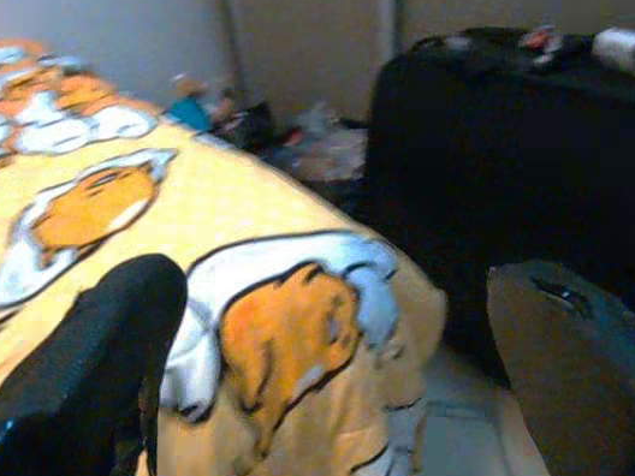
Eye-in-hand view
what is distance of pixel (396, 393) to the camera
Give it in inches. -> 20.9 inches.
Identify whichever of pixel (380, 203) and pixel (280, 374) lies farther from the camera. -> Pixel (380, 203).
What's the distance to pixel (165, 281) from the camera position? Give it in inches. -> 3.5 inches.
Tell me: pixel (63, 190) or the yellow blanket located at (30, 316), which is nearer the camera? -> The yellow blanket located at (30, 316).
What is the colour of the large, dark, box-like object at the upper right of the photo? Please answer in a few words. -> Black
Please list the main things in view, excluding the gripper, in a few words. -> Patterned blanket, large dark box-like object, assorted clutter, wall, floor
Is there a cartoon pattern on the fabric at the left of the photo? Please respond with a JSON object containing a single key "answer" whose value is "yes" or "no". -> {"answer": "yes"}
